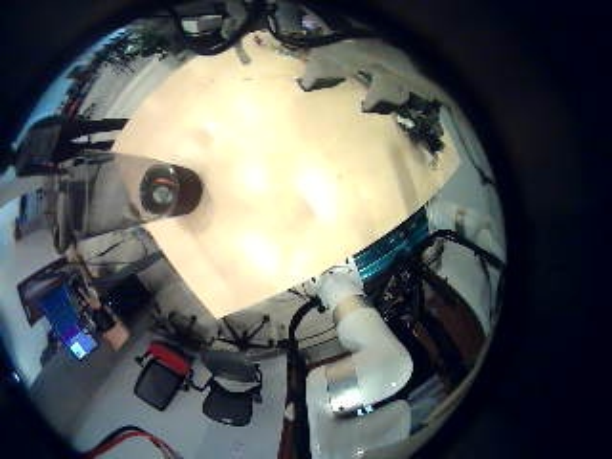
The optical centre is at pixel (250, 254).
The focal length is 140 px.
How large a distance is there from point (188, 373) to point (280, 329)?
118.5cm

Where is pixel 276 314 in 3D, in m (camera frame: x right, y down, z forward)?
(0.282, 0.624, 1.401)

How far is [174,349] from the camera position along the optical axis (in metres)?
1.23

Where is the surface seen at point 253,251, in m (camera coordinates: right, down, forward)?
(0.010, -0.008, 0.343)

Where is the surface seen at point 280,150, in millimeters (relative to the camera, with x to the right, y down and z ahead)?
(65, -219, 254)

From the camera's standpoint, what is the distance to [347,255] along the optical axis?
0.30 metres

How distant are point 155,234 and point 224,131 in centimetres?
34.0

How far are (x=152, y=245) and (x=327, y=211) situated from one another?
5.583 feet

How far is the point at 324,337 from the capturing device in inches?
55.72

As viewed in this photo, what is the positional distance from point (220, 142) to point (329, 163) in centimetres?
24.2

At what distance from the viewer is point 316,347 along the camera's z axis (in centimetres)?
147.0

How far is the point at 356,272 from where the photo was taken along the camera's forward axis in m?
0.34

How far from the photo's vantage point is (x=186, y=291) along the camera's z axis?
1.51 meters

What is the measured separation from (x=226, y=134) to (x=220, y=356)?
1286 mm

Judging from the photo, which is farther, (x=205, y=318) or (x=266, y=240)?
(x=205, y=318)

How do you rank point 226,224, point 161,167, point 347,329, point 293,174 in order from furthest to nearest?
1. point 226,224
2. point 293,174
3. point 347,329
4. point 161,167

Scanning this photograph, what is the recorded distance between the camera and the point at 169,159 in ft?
0.98

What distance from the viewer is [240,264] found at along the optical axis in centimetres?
36.3

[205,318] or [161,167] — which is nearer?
[161,167]

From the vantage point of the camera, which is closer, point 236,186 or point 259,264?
point 236,186

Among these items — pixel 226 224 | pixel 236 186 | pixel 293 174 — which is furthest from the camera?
pixel 226 224

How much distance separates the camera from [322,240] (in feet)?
0.99

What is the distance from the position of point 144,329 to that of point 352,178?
2.65 metres
